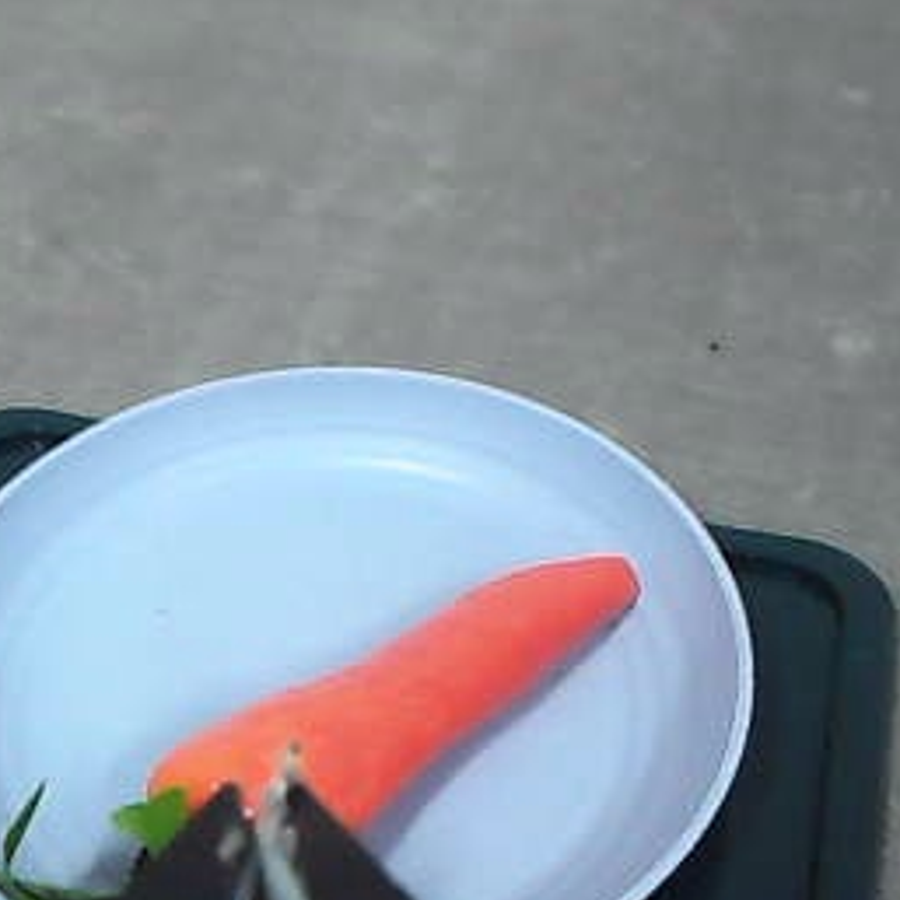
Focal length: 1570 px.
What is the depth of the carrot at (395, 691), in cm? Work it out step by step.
True size ≈ 2.8 cm
Endpoints: (375, 651), (433, 763)
Size in pixels = √((433 − 375)² + (763 − 651)²) = 126 px
Depth = focal length × true size / size in pixels = 1570 × 2.8 / 126 = 34.9 cm
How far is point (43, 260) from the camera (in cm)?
53.7
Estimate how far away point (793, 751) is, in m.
0.370
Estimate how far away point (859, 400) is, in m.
0.461
